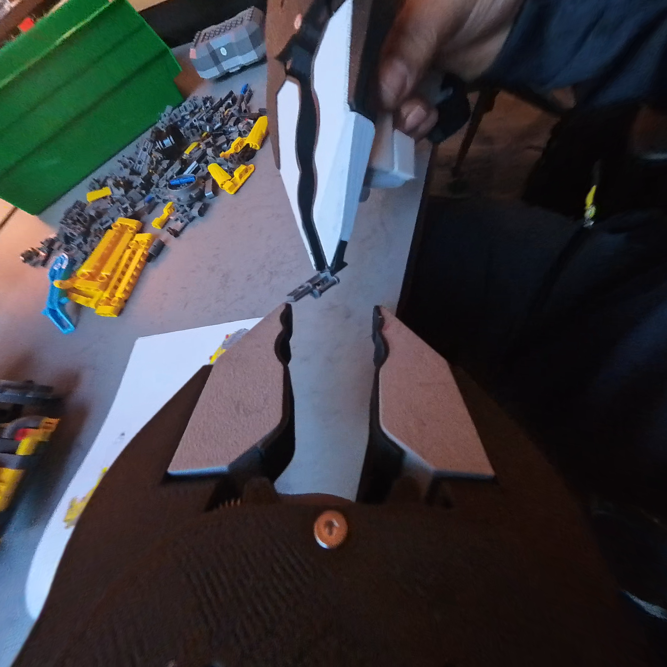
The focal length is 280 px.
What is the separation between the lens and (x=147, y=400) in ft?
0.648

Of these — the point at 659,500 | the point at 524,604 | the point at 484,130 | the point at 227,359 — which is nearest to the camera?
the point at 524,604

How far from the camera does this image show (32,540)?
184 millimetres

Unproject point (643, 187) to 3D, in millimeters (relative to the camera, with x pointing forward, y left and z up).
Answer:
(314, -348, 164)

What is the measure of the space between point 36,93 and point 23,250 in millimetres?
179

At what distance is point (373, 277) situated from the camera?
188 mm

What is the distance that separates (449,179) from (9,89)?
3.798ft

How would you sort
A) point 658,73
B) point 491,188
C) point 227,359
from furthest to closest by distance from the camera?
1. point 491,188
2. point 658,73
3. point 227,359

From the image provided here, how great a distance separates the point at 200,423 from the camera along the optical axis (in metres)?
0.073

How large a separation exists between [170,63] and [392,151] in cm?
40.9

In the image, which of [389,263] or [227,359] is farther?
[389,263]

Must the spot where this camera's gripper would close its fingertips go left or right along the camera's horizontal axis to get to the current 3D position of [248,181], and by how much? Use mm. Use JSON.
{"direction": "left", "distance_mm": 82}

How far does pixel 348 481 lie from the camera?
144 mm

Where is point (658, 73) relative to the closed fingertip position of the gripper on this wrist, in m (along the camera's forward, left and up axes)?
(0.013, -0.193, 0.139)

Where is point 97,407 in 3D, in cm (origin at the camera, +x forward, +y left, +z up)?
(21.4, 18.1, -5.7)

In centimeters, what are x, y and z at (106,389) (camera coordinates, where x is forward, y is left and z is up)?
(21.8, 17.7, -4.4)

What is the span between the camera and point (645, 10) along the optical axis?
147mm

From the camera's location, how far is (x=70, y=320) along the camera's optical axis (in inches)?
10.23

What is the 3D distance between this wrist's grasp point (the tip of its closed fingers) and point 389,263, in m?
0.062

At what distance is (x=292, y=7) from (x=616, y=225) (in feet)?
0.877

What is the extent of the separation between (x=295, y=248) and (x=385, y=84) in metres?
0.116

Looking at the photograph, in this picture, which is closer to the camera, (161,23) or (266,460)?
(266,460)

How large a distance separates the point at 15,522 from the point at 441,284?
0.363 m

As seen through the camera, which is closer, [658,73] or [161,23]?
[658,73]

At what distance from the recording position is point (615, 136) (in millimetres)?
448

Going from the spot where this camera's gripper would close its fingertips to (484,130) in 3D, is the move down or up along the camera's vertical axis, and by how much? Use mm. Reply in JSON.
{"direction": "up", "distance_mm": 797}

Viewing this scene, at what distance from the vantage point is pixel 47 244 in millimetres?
330
